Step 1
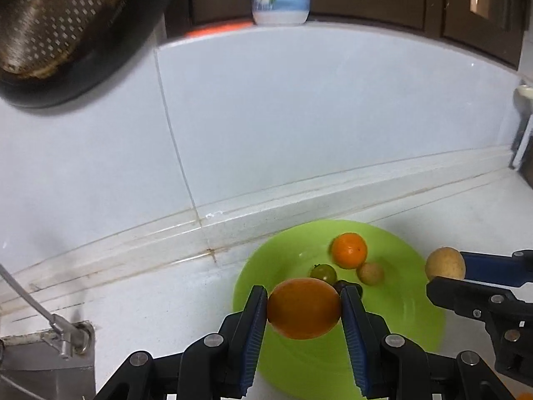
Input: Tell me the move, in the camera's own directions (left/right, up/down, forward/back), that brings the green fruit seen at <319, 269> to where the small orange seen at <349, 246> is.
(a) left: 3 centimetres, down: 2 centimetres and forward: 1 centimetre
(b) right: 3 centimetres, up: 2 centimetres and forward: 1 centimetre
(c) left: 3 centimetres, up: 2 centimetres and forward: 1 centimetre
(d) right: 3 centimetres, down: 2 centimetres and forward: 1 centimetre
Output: (b)
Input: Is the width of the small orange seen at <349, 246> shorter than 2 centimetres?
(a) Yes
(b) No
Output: (b)
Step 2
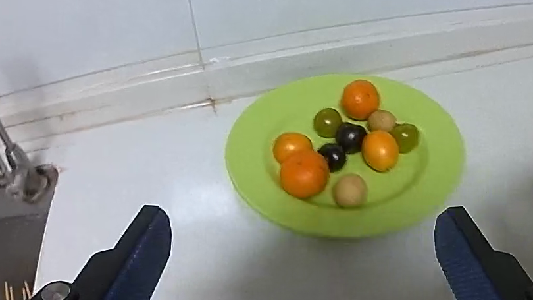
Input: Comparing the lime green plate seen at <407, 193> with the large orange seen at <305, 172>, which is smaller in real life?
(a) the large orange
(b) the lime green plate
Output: (a)
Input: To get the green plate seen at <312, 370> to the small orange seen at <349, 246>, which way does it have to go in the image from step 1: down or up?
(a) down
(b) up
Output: (b)
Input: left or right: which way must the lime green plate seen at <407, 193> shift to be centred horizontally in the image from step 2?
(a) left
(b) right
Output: (a)
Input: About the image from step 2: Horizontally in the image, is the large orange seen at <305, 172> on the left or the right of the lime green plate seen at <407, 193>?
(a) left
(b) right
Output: (a)
